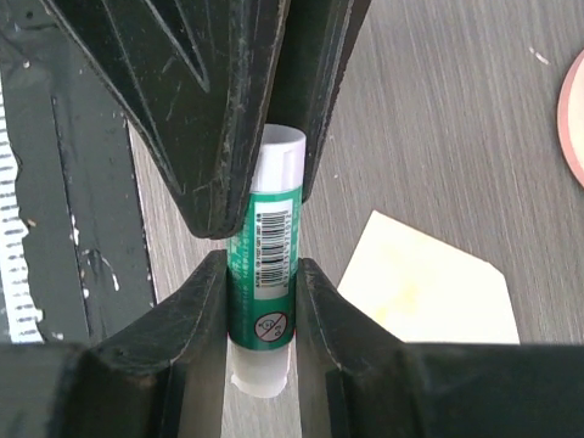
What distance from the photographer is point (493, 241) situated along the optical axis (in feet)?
1.414

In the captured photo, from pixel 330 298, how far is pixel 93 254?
35.0 cm

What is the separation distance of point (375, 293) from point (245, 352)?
0.993 ft

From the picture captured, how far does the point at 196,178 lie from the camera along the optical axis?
0.108 metres

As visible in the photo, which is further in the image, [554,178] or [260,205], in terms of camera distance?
[554,178]

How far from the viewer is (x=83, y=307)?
403 mm

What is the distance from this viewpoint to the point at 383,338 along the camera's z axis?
0.276 ft

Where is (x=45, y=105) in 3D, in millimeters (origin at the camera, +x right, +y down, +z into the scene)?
(-213, -98, 399)

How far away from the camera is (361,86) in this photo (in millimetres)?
422

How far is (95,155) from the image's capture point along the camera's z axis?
40.4 centimetres

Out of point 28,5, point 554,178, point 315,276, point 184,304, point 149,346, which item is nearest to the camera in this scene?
point 149,346

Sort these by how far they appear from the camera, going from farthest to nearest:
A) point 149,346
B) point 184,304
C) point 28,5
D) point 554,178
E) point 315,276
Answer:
1. point 554,178
2. point 28,5
3. point 315,276
4. point 184,304
5. point 149,346

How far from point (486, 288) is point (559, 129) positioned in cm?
15.2

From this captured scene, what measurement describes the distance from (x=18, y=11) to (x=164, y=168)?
388 mm

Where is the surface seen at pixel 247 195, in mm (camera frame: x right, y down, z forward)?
(-10, -6, 111)

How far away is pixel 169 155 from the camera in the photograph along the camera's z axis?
0.111m

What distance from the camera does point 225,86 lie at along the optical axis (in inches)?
3.76

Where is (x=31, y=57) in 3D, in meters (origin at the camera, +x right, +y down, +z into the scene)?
(-0.226, -0.140, 0.398)

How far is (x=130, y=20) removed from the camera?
0.340 ft

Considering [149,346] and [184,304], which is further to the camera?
[184,304]

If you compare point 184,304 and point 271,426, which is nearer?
point 184,304

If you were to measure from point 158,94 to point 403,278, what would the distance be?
35.1 centimetres

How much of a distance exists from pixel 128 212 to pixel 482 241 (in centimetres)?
31.3
